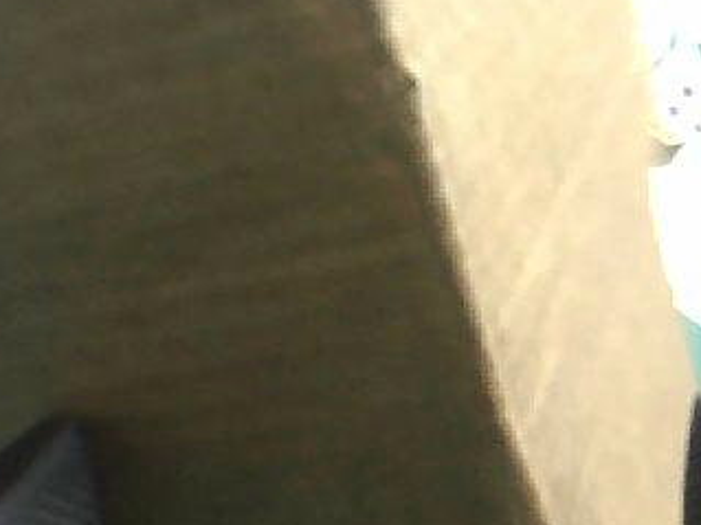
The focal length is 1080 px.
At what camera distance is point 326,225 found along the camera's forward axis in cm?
10.2

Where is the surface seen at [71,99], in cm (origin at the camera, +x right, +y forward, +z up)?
(-2.6, 10.2, 1.5)

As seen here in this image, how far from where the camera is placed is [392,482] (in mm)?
112

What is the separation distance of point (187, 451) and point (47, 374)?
0.017m

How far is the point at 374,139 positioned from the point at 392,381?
0.025 meters

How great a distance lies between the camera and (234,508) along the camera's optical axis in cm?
11.8

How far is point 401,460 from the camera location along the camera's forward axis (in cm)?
11.1

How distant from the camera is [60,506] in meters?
0.108

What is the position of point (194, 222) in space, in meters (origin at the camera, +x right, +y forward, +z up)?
(-0.015, 0.105, 0.004)

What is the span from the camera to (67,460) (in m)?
0.109

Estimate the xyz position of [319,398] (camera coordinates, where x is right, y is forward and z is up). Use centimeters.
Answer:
(-0.3, 11.0, -1.4)

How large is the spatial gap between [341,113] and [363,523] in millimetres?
45

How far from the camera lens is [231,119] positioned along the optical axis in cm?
9.9

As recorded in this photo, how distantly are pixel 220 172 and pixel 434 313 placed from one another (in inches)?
0.95

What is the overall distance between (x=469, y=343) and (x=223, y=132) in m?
0.031

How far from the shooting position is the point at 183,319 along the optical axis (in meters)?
0.109

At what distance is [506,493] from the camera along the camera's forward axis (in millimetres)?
111

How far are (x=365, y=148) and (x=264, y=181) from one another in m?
0.010
